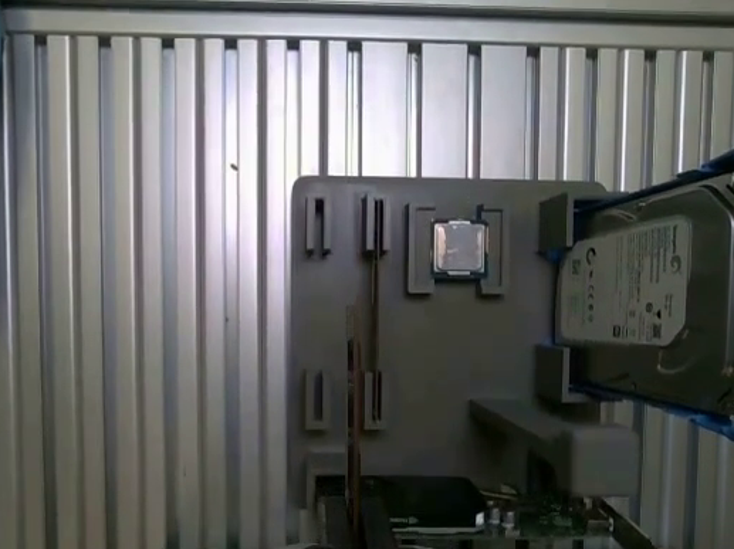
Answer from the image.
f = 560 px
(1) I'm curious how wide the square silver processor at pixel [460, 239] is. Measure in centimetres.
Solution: 3.2
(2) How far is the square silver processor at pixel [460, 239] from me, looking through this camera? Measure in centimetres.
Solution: 34.8
